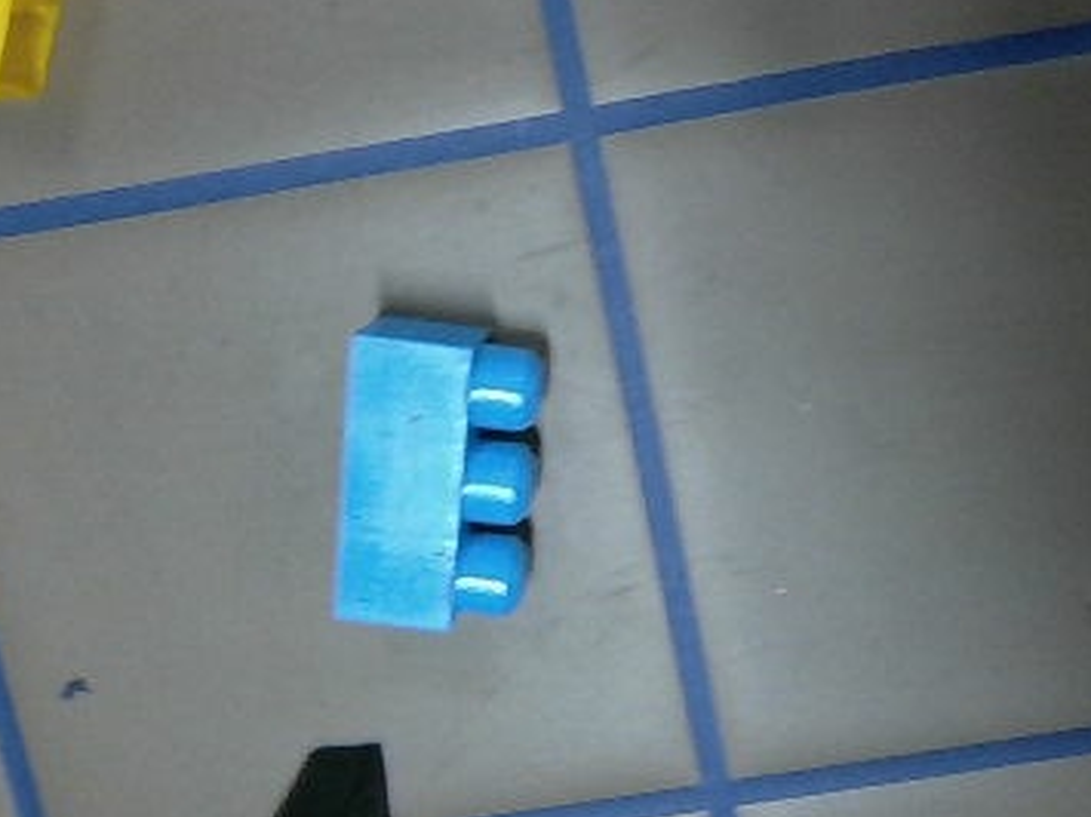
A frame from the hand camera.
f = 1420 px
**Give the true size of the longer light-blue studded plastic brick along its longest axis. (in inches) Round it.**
4

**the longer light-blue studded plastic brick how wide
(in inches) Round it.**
2

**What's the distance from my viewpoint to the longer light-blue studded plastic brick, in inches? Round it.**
17

